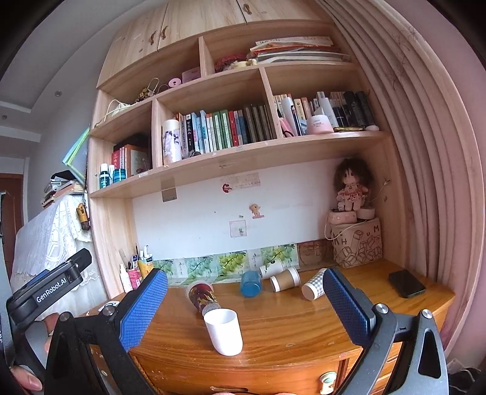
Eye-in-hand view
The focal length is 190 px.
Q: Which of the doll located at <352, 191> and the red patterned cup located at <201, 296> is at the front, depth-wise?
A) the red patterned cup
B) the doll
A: A) the red patterned cup
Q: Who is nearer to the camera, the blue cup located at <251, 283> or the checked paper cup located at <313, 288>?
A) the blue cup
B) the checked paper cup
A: B) the checked paper cup
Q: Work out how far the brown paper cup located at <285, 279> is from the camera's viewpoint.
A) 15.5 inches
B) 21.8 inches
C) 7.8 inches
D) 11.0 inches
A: B) 21.8 inches
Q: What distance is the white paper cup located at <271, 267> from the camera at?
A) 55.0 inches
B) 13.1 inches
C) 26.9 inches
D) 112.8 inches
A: C) 26.9 inches
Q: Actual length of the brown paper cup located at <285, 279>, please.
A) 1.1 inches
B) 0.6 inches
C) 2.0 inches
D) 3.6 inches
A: D) 3.6 inches
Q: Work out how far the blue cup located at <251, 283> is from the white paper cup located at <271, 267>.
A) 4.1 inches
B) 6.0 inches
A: B) 6.0 inches
